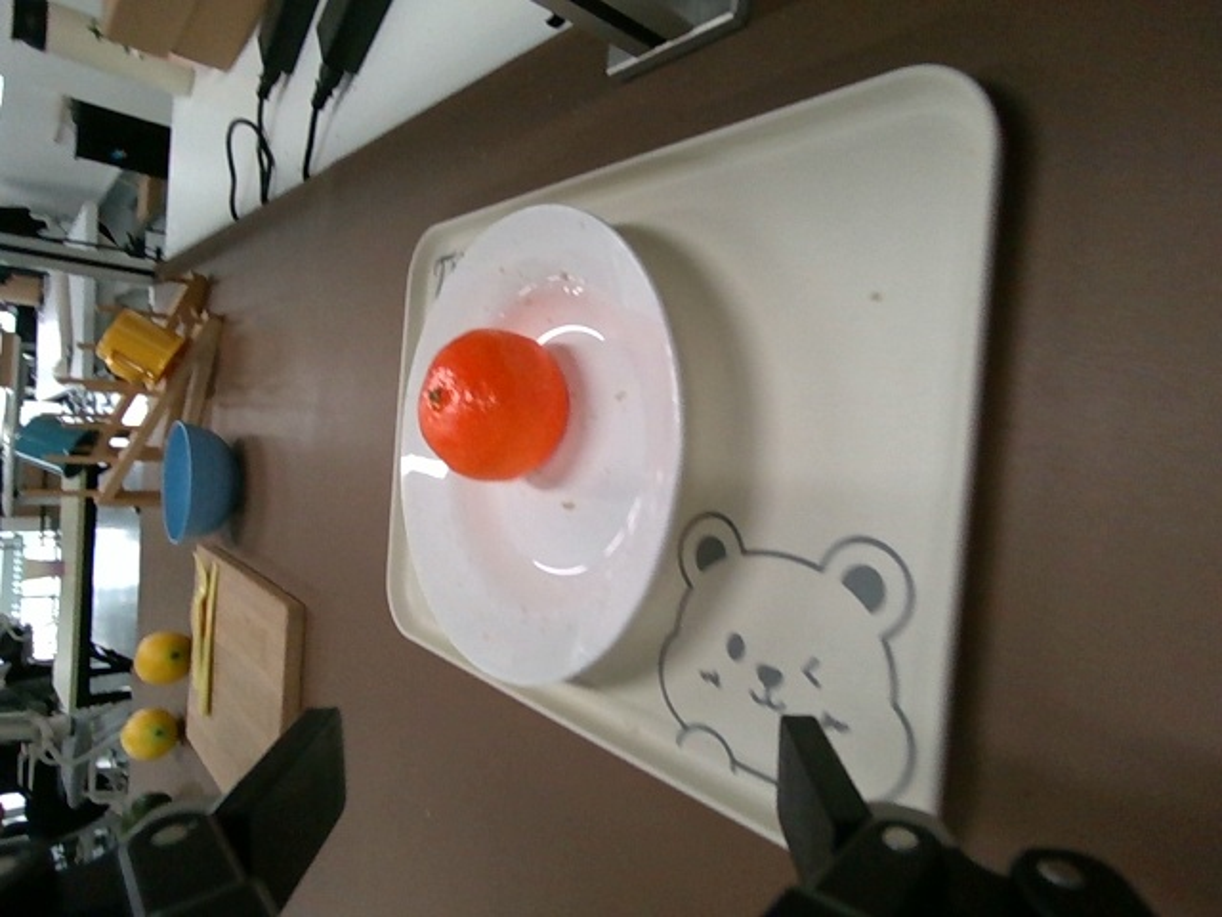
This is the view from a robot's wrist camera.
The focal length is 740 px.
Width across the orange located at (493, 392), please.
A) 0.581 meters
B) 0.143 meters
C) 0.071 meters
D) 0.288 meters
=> C) 0.071 meters
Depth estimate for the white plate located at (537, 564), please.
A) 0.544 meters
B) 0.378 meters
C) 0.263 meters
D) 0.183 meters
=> B) 0.378 meters
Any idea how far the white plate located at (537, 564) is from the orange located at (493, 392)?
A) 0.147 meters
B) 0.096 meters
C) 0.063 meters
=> B) 0.096 meters
